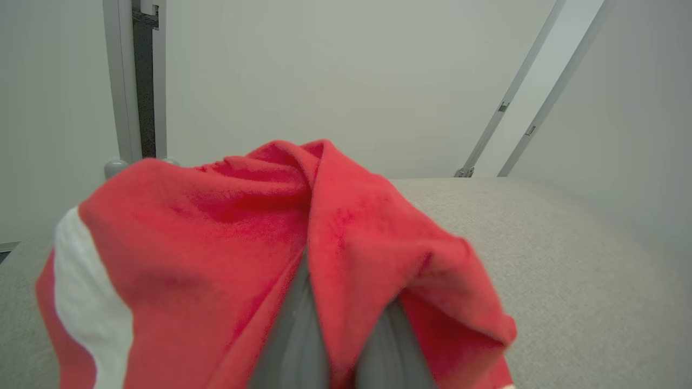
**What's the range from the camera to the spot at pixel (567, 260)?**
about 33.0 centimeters

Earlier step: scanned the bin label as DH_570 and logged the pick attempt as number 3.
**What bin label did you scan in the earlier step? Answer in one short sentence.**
The bin label I scanned was DH_570.

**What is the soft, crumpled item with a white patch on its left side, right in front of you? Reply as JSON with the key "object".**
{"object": "cloth"}

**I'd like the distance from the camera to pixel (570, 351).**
about 20.9 centimeters

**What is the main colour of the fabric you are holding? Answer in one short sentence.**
The fabric is mainly red.

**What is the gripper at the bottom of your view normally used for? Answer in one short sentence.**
It is used for grasping and holding objects.

